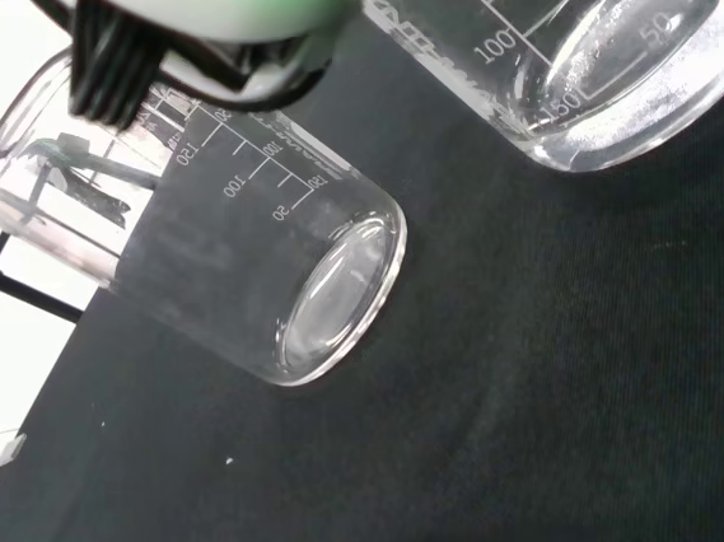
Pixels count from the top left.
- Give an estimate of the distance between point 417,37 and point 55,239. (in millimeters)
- Approximately 98 mm.
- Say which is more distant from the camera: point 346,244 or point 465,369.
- I'd go with point 346,244.
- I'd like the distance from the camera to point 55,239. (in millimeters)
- Its depth is about 184 mm.
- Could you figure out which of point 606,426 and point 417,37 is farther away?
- Point 417,37 is farther.
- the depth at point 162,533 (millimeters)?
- Close to 236 mm.
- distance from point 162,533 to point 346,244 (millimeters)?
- Estimated: 103 mm.
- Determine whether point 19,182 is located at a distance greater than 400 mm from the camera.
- No
